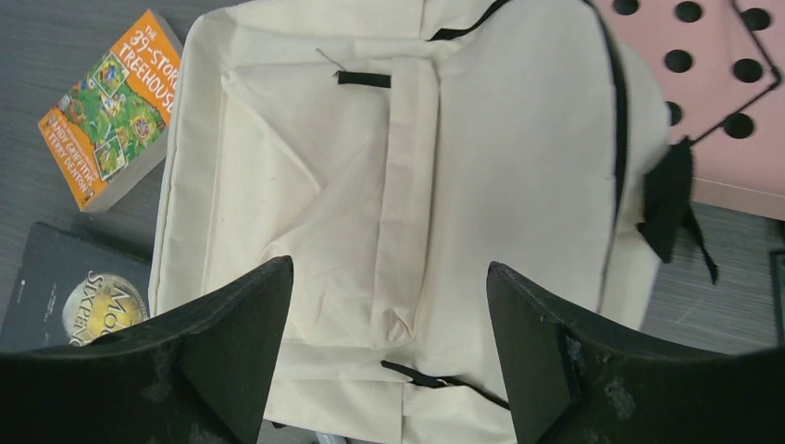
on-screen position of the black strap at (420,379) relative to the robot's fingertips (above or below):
below
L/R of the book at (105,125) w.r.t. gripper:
left
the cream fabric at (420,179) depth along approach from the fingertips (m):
0.146
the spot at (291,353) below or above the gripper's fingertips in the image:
below
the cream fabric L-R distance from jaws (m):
right: 0.023
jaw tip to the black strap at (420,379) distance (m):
0.195
